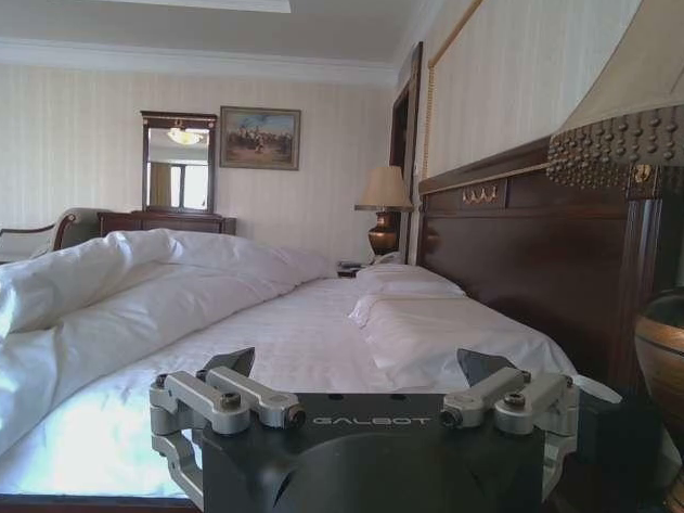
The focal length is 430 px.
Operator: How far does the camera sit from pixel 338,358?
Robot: 1.076 meters, roughly.
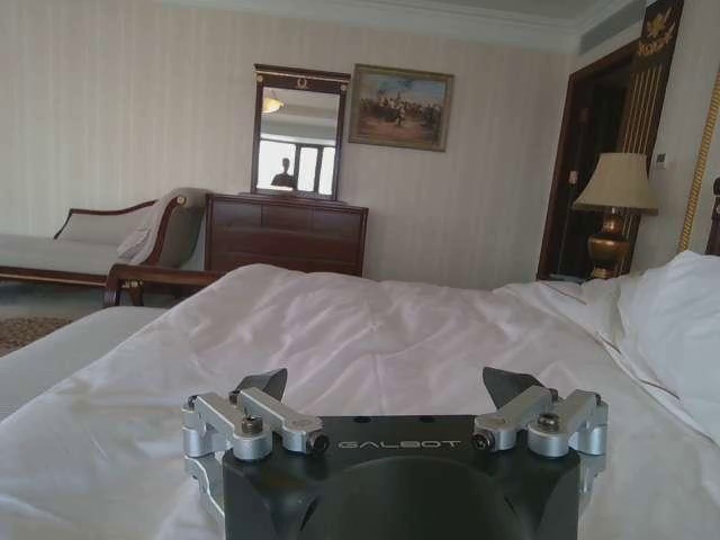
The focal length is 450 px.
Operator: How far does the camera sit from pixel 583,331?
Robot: 1.228 meters, roughly.
